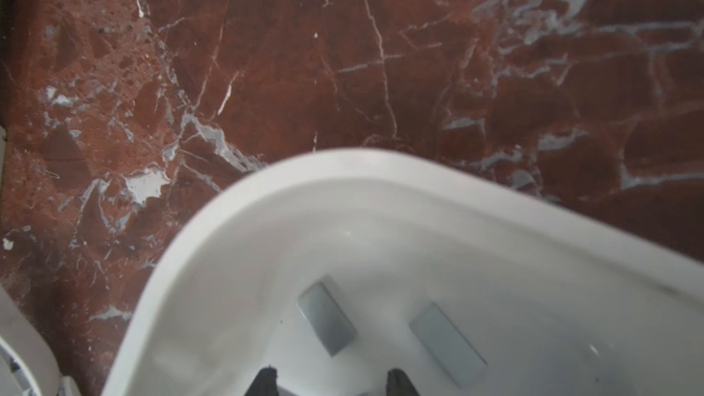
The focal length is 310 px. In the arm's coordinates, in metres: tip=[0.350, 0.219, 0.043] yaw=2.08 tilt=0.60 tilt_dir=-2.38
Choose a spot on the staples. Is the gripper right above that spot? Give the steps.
Staples: at (327, 322)
Where the gripper would land: (335, 353)
Offset right in the picture ≈ -0.003 m
Offset up in the picture ≈ 0.011 m
Picture right, in the arm's axes = (cos(yaw), sin(yaw)) = (cos(2.08), sin(2.08)) = (-0.487, 0.873)
Picture up, in the arm's axes = (-sin(yaw), cos(yaw)) = (-0.873, -0.487)
Move = offset right × picture right + offset up × picture up = -0.003 × (-0.487, 0.873) + 0.011 × (-0.873, -0.487) = (-0.008, -0.008) m
Goal = tip + move = (0.350, 0.219) + (-0.008, -0.008) = (0.342, 0.211) m
Distance to move = √((-0.008)² + (-0.008)²) = 0.011 m
Lined up (within 0.02 m)? 0.011 < 0.02, so yes
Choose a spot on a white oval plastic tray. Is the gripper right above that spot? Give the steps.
White oval plastic tray: at (208, 239)
Where the gripper would land: (335, 353)
Offset right in the picture ≈ -0.020 m
Offset up in the picture ≈ 0.041 m
Picture right, in the arm's axes = (cos(yaw), sin(yaw)) = (cos(2.08), sin(2.08)) = (-0.487, 0.873)
Picture up, in the arm's axes = (-sin(yaw), cos(yaw)) = (-0.873, -0.487)
Move = offset right × picture right + offset up × picture up = -0.020 × (-0.487, 0.873) + 0.041 × (-0.873, -0.487) = (-0.026, -0.037) m
Goal = tip + move = (0.350, 0.219) + (-0.026, -0.037) = (0.324, 0.182) m
Distance to move = √((-0.026)² + (-0.037)²) = 0.045 m
Lined up (within 0.02 m)? 0.045 ≥ 0.02, so no
